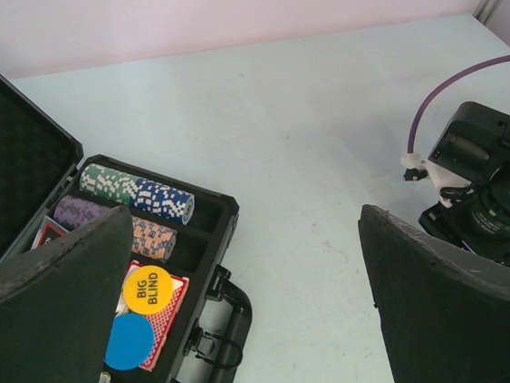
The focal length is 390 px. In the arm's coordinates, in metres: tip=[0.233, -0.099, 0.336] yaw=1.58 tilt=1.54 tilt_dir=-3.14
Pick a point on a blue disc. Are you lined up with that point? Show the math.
Blue disc: pixel (130, 338)
Going straight down, the gripper lands at: (224, 376)
Gap right in the image ≈ -0.091 m
Gap up in the image ≈ 0.020 m
Image right, in the arm's axes = (cos(yaw), sin(yaw)) = (cos(1.58), sin(1.58)) = (-0.009, 1.000)
Image up, in the arm's axes = (-sin(yaw), cos(yaw)) = (-1.000, -0.009)
Move = gap right × image right + gap up × image up = -0.091 × (-0.009, 1.000) + 0.020 × (-1.000, -0.009) = (-0.019, -0.091) m
New position = tip + move = (0.233, -0.099) + (-0.019, -0.091) = (0.214, -0.190) m
Length of the move = √((-0.019)² + (-0.091)²) = 0.093 m
Lined up (within 0.02 m)? 0.093 ≥ 0.02, so no
